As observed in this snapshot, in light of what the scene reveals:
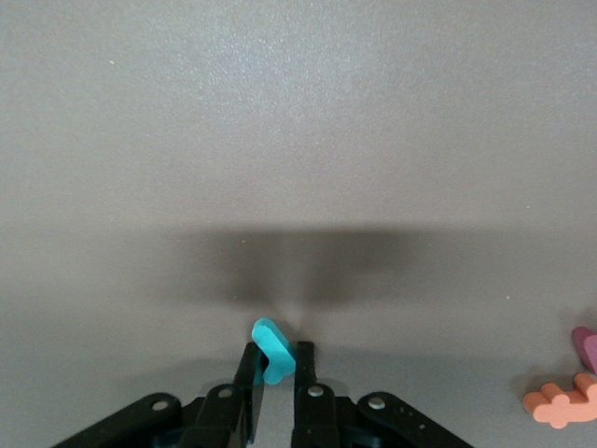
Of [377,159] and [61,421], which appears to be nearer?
[377,159]

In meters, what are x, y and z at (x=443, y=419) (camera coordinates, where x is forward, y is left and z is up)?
(0.163, -0.065, -0.087)

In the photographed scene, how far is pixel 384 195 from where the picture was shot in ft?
0.472

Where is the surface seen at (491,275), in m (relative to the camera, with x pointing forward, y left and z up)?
(0.150, -0.079, -0.020)

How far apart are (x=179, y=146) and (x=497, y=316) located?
149mm

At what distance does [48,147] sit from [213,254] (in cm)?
7.6

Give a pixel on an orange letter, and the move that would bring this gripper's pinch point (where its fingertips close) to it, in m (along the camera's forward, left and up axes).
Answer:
(560, 403), offset (-0.012, -0.120, -0.012)

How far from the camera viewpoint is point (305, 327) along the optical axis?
15.5 centimetres

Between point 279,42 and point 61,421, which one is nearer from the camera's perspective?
point 279,42

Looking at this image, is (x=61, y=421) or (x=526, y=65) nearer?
(x=526, y=65)

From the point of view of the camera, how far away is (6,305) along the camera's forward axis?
6.03 inches

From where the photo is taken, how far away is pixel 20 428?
16.4 centimetres

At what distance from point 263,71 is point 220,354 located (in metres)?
0.118

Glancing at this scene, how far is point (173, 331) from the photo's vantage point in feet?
0.510

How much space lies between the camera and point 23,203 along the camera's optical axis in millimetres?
145

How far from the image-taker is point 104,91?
0.449ft

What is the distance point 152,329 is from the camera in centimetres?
15.5
